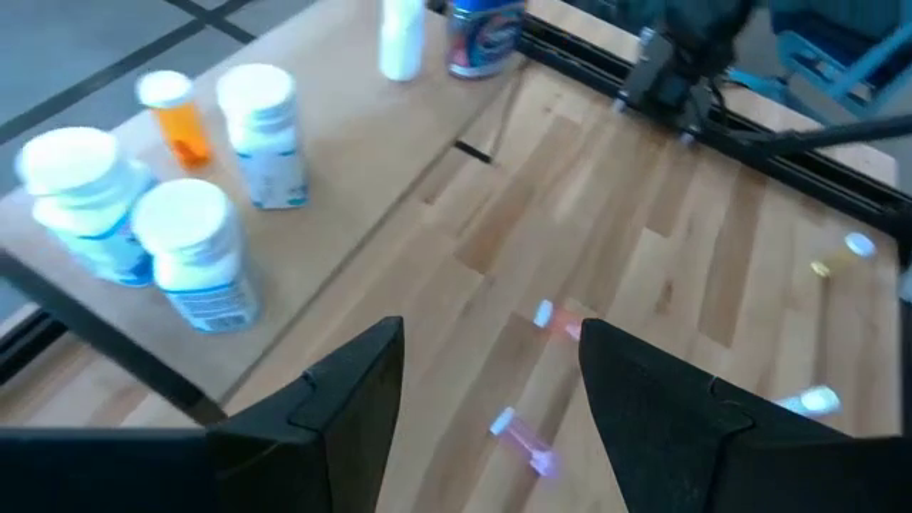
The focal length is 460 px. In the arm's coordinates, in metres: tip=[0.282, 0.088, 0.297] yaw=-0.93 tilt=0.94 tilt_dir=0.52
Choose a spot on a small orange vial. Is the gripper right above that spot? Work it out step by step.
Small orange vial: pixel (170, 110)
Going straight down, the gripper lands at: (410, 495)
Offset right in the image ≈ -0.172 m
Offset up in the image ≈ 0.184 m
Image right, in the arm's axes = (cos(yaw), sin(yaw)) = (cos(-0.93), sin(-0.93)) = (0.598, -0.802)
Image up, in the arm's axes = (-sin(yaw), cos(yaw)) = (0.802, 0.598)
Move = offset right · image right + offset up · image up = -0.172 · (0.598, -0.802) + 0.184 · (0.802, 0.598) = (0.045, 0.248) m
Target = tip + move = (0.282, 0.088) + (0.045, 0.248) = (0.327, 0.336) m
Length of the move = √(0.045² + 0.248²) = 0.252 m
Lined up (within 0.02 m)? 0.252 ≥ 0.02, so no
